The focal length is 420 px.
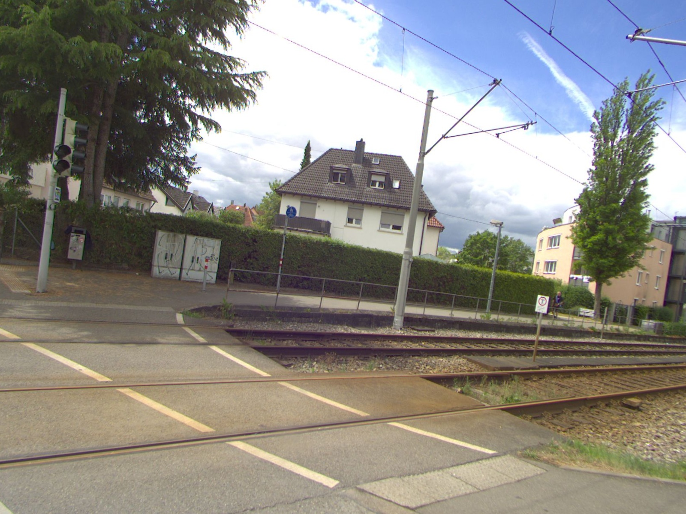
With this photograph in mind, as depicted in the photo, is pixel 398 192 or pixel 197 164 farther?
pixel 398 192

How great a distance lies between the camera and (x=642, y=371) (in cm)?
1295

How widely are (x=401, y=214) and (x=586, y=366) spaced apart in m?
21.1

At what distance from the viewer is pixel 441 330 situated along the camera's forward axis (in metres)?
15.2

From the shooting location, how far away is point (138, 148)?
14.5m

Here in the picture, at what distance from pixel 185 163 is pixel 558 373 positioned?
12288mm

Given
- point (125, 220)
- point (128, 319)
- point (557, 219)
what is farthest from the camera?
point (557, 219)

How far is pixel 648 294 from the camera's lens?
45458 mm

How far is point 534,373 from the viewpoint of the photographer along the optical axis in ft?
30.3

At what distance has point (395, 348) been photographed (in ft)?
34.0

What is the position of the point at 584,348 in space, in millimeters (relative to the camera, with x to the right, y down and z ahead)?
(9555, 3497, 17108)

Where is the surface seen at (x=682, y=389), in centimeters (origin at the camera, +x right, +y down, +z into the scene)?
(817, 307, 1044)

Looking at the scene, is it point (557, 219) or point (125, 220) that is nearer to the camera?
point (125, 220)

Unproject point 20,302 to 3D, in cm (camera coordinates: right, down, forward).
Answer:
(-594, 80, 754)

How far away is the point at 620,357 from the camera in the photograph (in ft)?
50.3

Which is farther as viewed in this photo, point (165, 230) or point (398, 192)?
point (398, 192)

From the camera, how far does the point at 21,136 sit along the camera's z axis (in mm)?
13511

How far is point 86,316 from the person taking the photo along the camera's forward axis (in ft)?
24.2

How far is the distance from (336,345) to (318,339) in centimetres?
44

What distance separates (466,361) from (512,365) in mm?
1238

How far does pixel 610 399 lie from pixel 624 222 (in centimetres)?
3056

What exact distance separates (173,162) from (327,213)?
19.1 meters

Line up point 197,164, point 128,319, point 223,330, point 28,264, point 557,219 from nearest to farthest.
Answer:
point 128,319, point 223,330, point 28,264, point 197,164, point 557,219
